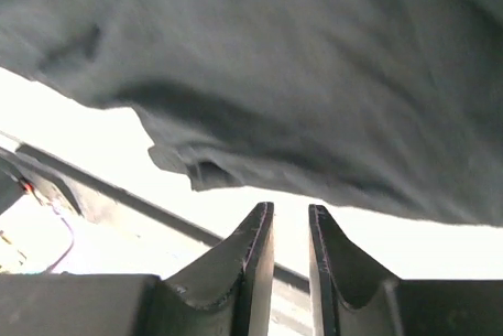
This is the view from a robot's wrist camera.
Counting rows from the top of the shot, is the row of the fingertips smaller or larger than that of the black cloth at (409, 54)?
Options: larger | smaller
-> larger
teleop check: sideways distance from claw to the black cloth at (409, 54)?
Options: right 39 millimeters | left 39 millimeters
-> right 39 millimeters
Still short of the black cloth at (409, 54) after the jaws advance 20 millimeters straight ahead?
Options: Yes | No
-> Yes
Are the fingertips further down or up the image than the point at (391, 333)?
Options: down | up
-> up
